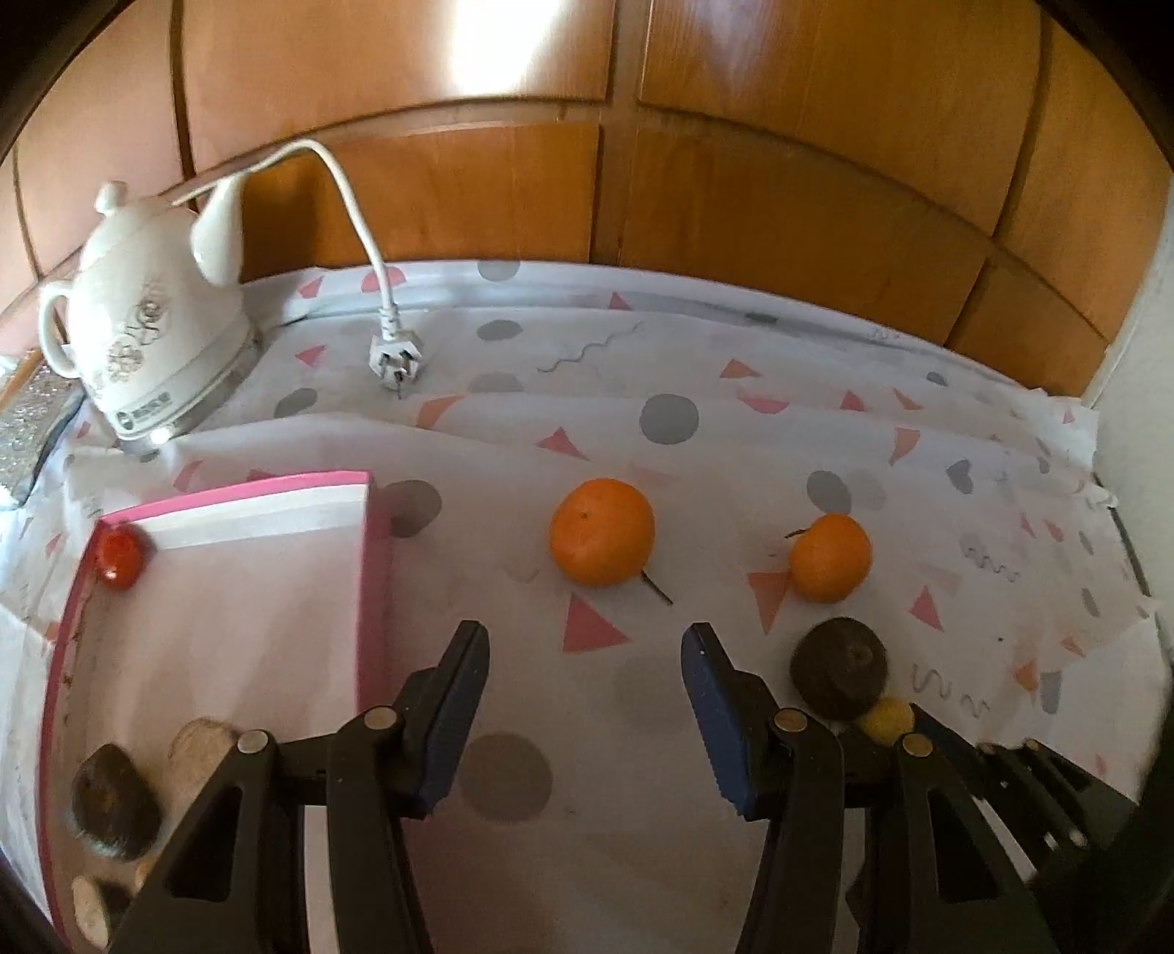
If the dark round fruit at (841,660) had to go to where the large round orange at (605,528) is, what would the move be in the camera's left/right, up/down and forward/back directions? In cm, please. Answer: Left 8.9 centimeters, then up 5.0 centimeters, then forward 1.5 centimeters
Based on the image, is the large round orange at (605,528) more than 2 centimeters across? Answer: Yes
